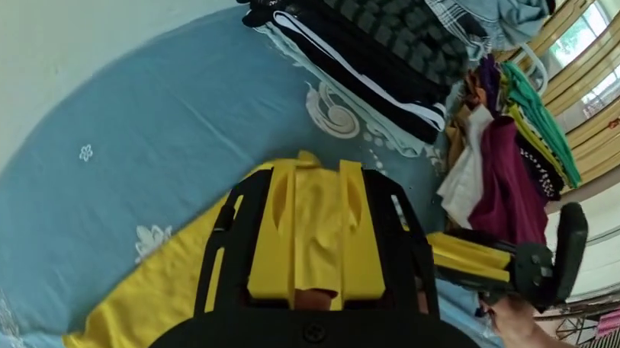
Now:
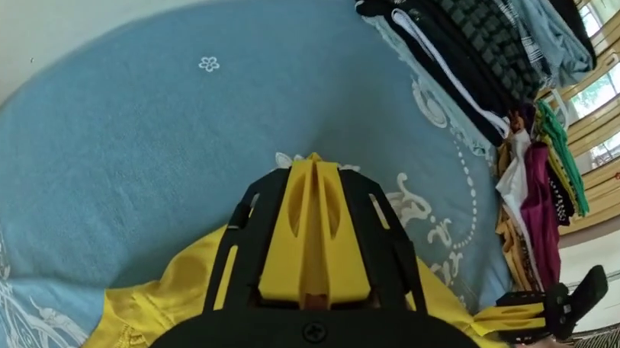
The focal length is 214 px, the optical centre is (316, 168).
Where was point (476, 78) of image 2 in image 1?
[381, 67]
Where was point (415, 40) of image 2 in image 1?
[305, 39]
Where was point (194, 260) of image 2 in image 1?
[97, 317]
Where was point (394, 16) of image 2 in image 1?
[277, 19]
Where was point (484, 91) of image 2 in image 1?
[400, 80]
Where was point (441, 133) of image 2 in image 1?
[352, 144]
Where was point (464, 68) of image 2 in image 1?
[364, 57]
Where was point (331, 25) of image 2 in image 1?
[205, 56]
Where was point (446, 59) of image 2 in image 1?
[342, 53]
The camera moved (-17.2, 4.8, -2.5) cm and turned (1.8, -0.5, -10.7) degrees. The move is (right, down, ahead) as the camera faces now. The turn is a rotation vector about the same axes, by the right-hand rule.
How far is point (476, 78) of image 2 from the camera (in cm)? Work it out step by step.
Match in image 1: (381, 67)
Lens distortion: too large to triangulate
Depth ≈ 30.5 cm
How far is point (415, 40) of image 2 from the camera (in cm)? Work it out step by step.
Match in image 1: (305, 39)
Lens distortion: too large to triangulate
Depth ≈ 35.2 cm
